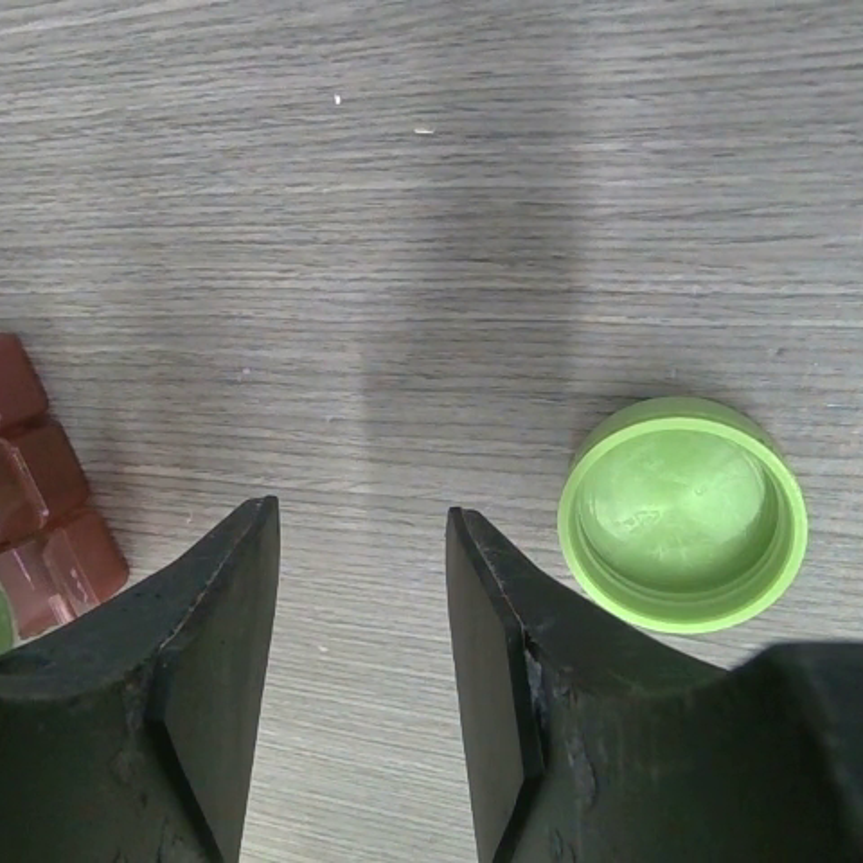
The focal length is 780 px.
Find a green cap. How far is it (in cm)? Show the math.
Pixel: (682, 511)
Opposite edges: (684, 398), (684, 631)
Span in pixels = 631 - 398 = 233 px
Real span ≈ 5.0 cm
Depth = focal length * real span / span in pixels = 780 * 5.0 / 233 = 16.7 cm
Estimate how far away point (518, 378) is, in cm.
18.1
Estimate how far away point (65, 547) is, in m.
0.216
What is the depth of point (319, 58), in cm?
17.5
